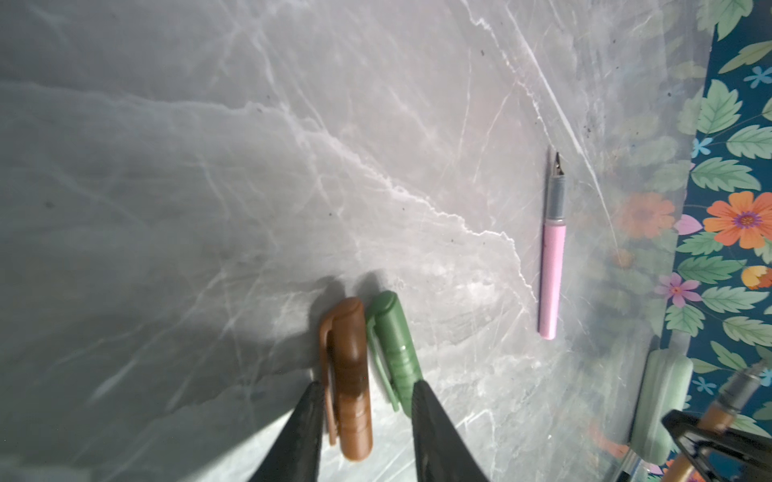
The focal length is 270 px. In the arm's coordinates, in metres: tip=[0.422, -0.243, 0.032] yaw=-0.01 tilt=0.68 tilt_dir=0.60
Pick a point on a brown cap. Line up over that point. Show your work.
Brown cap: pixel (347, 366)
Where the gripper would land: (361, 393)
Offset right in the image ≈ -0.005 m
Offset up in the image ≈ 0.010 m
Image right, in the arm's axes = (cos(yaw), sin(yaw)) = (cos(-0.01), sin(-0.01)) = (1.000, -0.010)
Image up, in the arm's axes = (-sin(yaw), cos(yaw)) = (0.010, 1.000)
Move = offset right × image right + offset up × image up = -0.005 × (1.000, -0.010) + 0.010 × (0.010, 1.000) = (-0.005, 0.010) m
Target = tip + move = (0.422, -0.243) + (-0.005, 0.010) = (0.417, -0.233) m
Distance to move = √((-0.005)² + 0.010²) = 0.011 m
Lined up already (within 0.02 m)? 0.011 < 0.02, so yes
